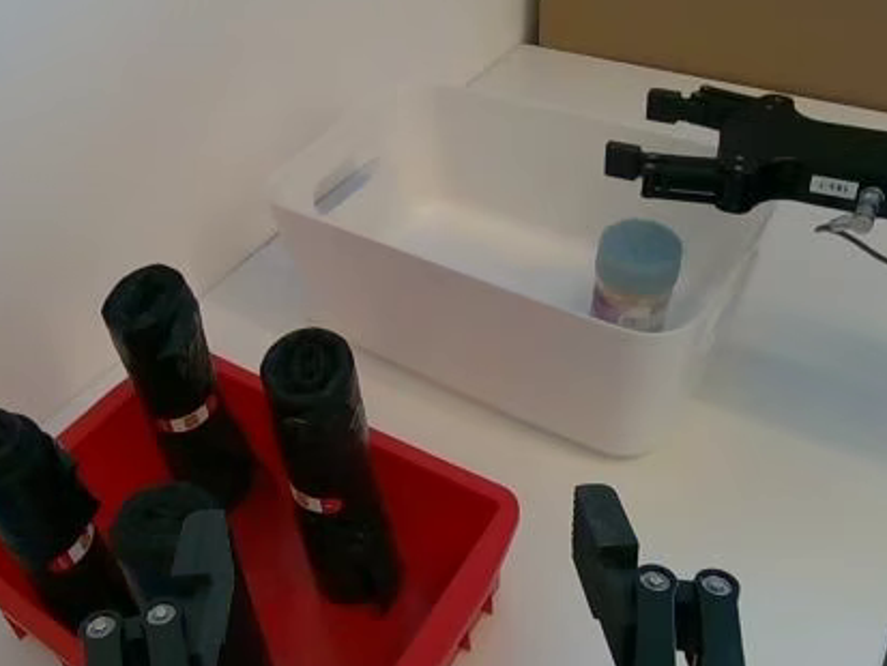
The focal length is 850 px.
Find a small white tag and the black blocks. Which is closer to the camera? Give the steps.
Small white tag: pixel (836, 185), depth ≈ 40.8 cm
Black blocks: pixel (331, 441), depth ≈ 36.8 cm
Compare the depths: 36.8 < 40.8
Answer: black blocks
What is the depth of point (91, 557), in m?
0.399
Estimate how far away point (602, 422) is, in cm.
48.9
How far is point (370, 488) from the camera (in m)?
0.405
